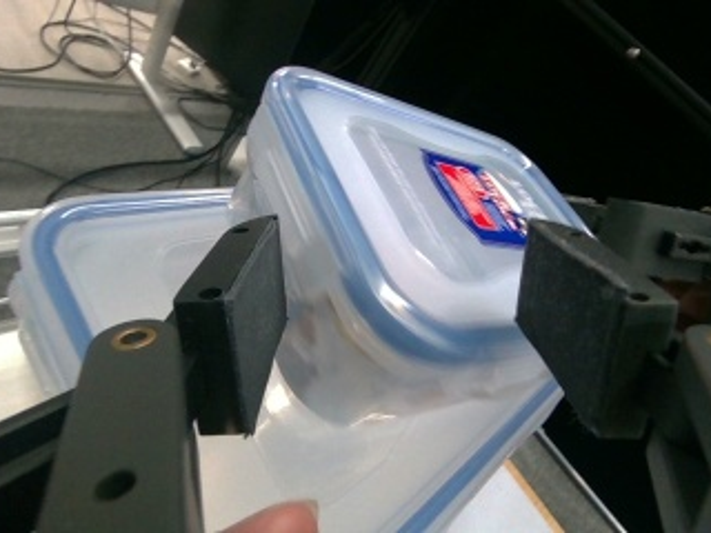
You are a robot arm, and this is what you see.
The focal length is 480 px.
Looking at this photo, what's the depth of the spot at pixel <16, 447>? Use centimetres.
Maybe 6 cm.
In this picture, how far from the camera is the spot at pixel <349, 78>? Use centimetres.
About 151 cm from the camera.
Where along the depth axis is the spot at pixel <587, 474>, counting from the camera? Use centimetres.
Somewhere near 149 cm.
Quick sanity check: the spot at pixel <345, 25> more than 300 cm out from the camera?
Nope.
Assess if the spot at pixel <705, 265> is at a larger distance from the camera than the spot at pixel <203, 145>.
Nope.
